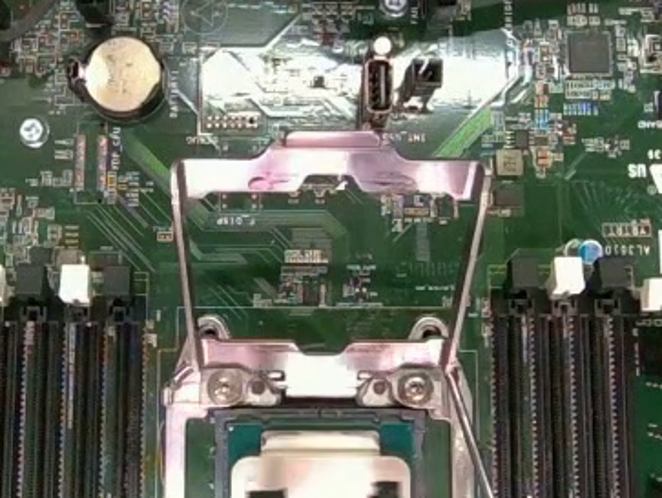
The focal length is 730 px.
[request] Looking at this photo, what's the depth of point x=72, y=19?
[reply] 18.7 centimetres
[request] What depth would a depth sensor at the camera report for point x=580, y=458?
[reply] 18.2 centimetres
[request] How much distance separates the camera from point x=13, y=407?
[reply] 17.4 centimetres
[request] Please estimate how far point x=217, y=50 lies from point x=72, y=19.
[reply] 4.0 centimetres
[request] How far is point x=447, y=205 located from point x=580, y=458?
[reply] 7.0 centimetres
